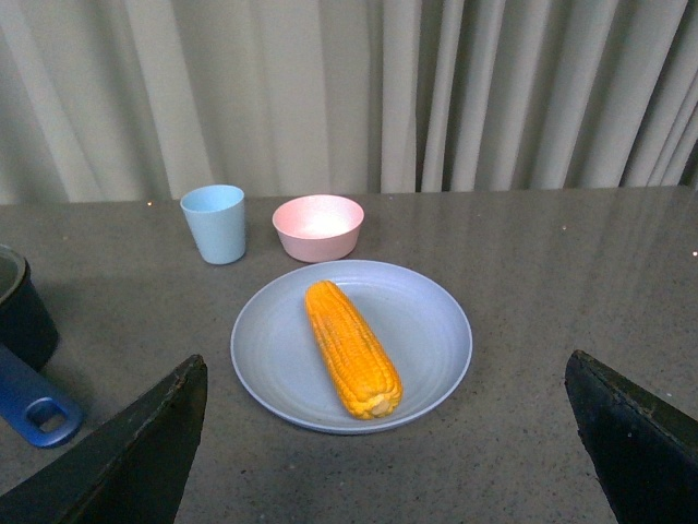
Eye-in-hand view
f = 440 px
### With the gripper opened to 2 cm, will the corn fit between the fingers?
No.

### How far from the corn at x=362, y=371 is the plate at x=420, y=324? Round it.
12 cm.

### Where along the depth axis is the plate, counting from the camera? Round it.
45 cm.

